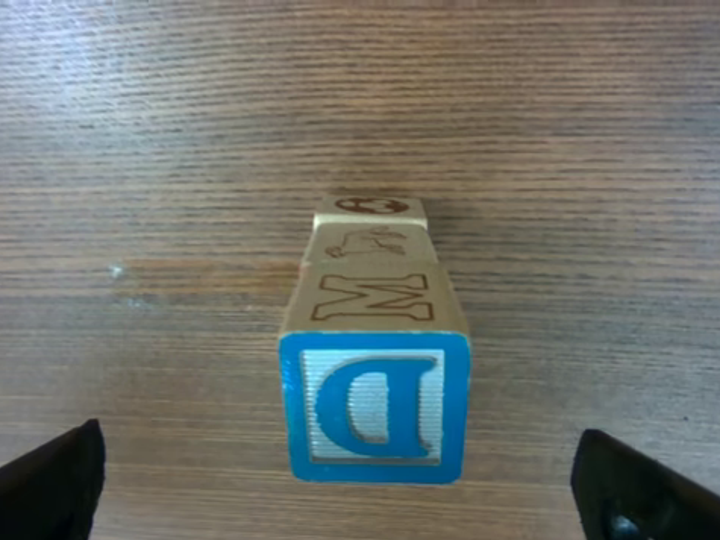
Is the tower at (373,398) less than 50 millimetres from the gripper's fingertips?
Yes.
